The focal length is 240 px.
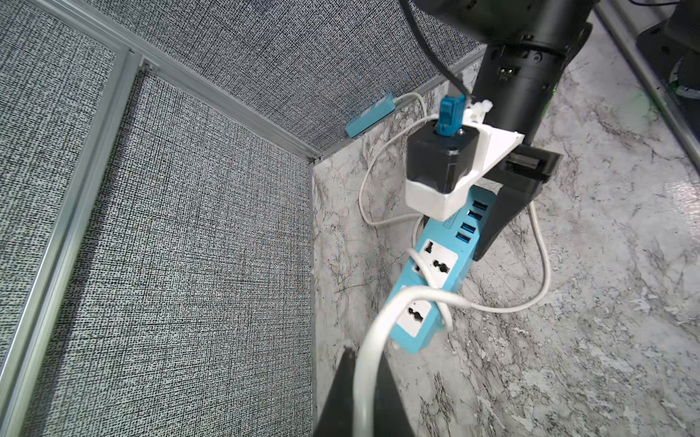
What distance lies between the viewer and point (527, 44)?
0.530 ft

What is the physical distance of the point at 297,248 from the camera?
0.714m

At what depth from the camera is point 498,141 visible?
0.163 metres

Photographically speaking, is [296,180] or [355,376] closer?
[355,376]

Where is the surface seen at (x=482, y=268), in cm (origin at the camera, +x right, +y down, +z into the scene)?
(21.6, 7.4, 42.5)

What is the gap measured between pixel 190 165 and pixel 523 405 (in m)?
0.739

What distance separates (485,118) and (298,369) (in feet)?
2.134

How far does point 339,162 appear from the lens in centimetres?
71.2

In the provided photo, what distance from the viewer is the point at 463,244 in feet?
0.679

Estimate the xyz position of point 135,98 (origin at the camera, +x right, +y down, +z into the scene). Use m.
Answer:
(-0.449, -0.235, 0.492)

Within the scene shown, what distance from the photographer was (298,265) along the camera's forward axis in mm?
699

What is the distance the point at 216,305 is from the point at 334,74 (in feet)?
1.868

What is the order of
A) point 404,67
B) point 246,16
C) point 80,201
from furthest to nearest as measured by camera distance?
point 404,67 > point 246,16 > point 80,201

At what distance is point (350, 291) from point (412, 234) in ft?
0.653

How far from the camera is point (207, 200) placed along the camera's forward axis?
21.90 inches

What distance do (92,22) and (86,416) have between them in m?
0.619

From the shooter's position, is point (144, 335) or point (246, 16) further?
point (246, 16)

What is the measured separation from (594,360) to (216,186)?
0.738 m

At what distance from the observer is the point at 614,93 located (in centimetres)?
37.1

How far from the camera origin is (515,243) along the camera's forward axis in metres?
0.404

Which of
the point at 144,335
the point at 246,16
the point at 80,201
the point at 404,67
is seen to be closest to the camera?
the point at 80,201

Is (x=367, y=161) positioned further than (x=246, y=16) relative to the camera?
Yes

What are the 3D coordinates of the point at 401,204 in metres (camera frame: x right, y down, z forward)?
(0.098, -0.038, 0.554)
